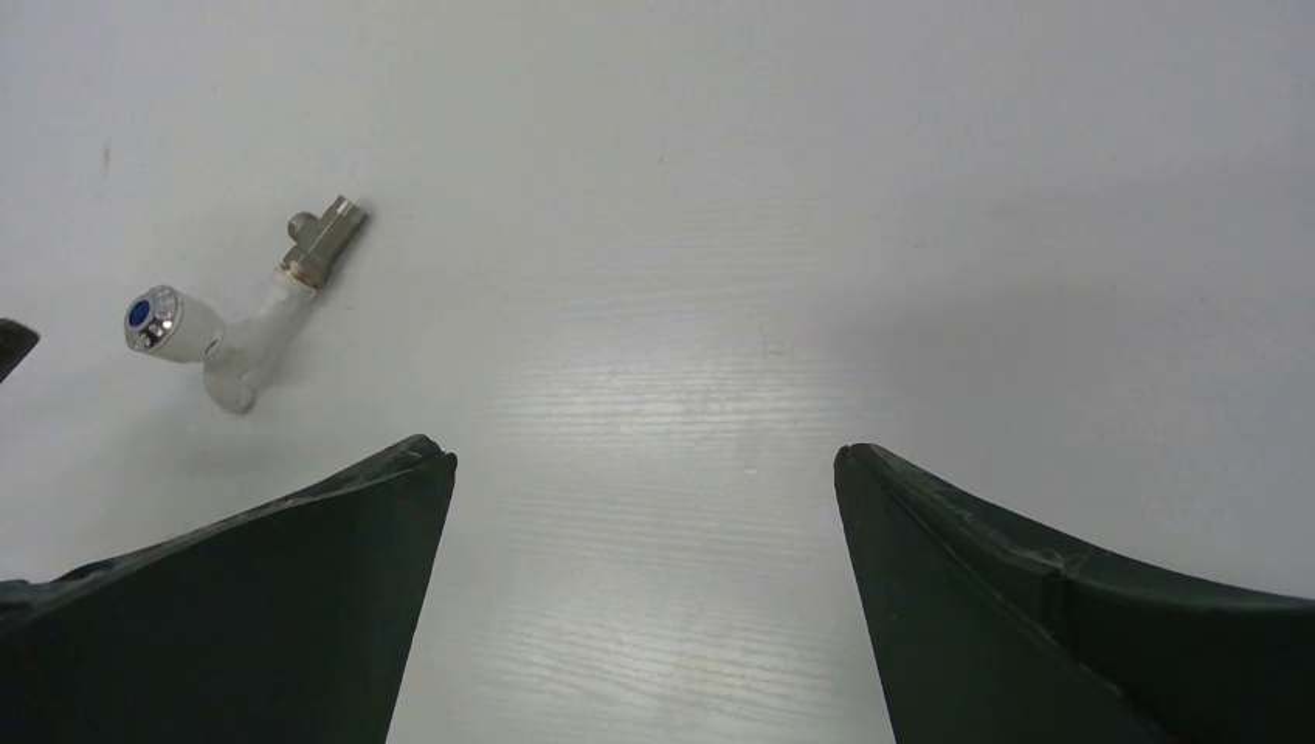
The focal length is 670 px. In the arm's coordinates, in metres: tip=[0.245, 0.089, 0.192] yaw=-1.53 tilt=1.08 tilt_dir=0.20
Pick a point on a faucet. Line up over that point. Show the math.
Faucet: at (236, 338)
Going straight down, the gripper lands at: (758, 475)
Error right in the picture ≈ -0.325 m
Error up in the picture ≈ 0.085 m
Picture right, in the arm's axes = (cos(yaw), sin(yaw)) = (cos(-1.53), sin(-1.53)) = (0.041, -0.999)
Picture up, in the arm's axes = (-sin(yaw), cos(yaw)) = (0.999, 0.041)
Move = error right × picture right + error up × picture up = -0.325 × (0.041, -0.999) + 0.085 × (0.999, 0.041) = (0.072, 0.328) m
Goal = tip + move = (0.245, 0.089) + (0.072, 0.328) = (0.317, 0.417) m
Length of the move = √(0.072² + 0.328²) = 0.336 m
Lined up already (within 0.02 m)? 0.336 ≥ 0.02, so no
